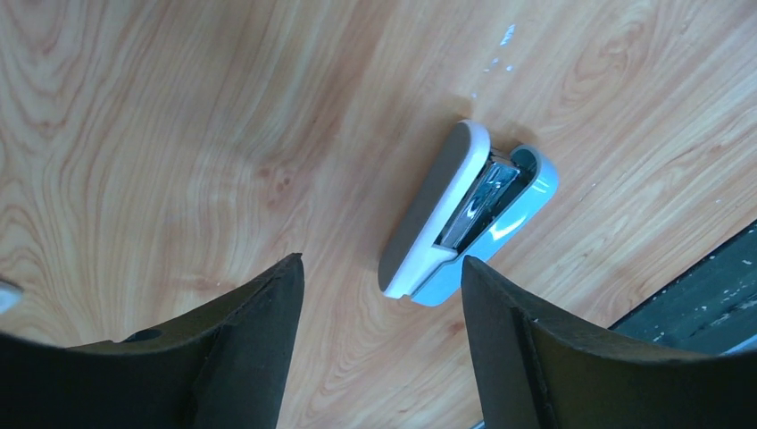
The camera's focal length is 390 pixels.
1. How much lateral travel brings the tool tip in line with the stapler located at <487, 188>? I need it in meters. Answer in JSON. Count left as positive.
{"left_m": -0.048}
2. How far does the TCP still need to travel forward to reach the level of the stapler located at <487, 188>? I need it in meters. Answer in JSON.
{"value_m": 0.041}
